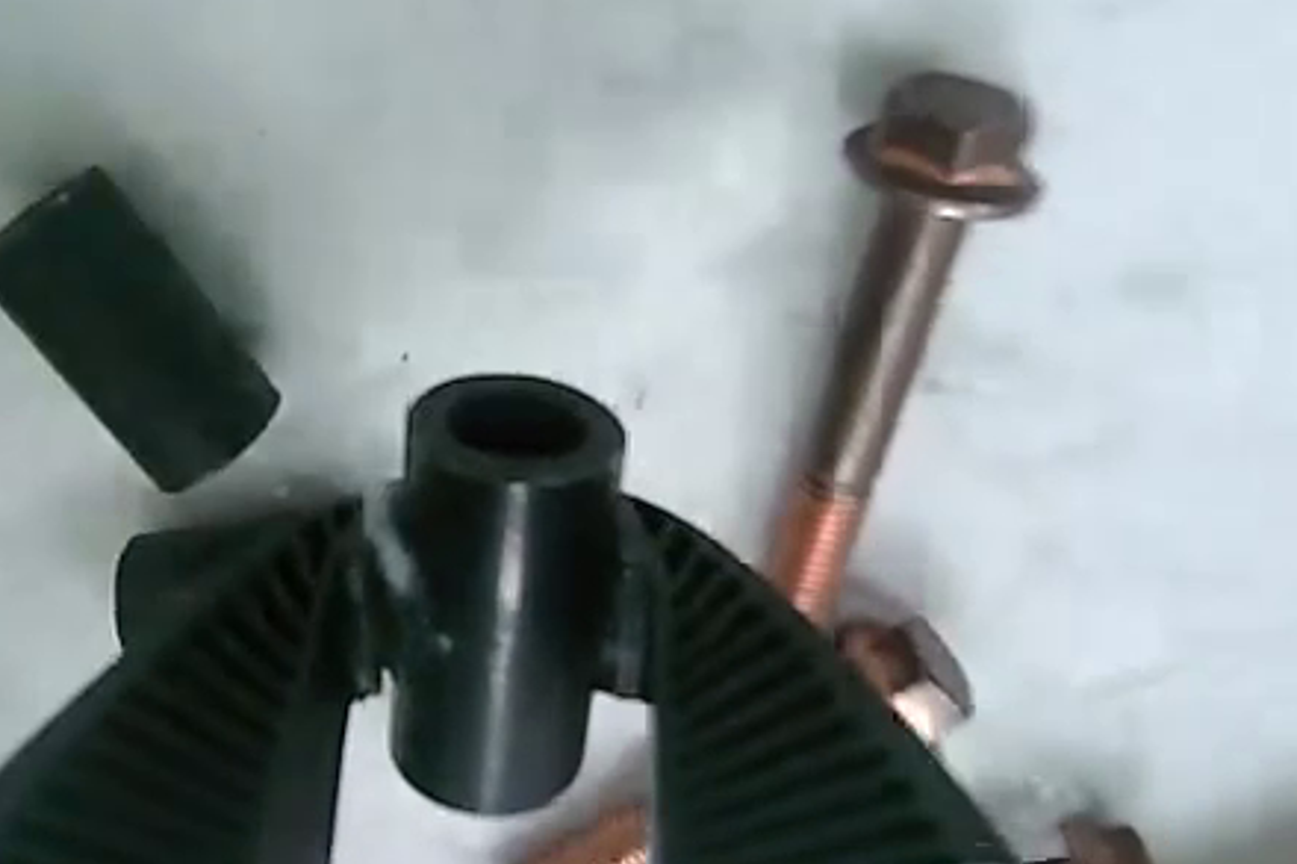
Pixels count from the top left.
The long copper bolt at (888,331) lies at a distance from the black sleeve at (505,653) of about 6cm.
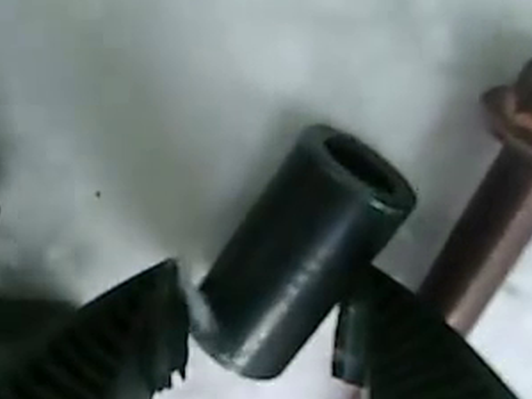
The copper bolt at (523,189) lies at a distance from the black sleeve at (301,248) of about 3cm.
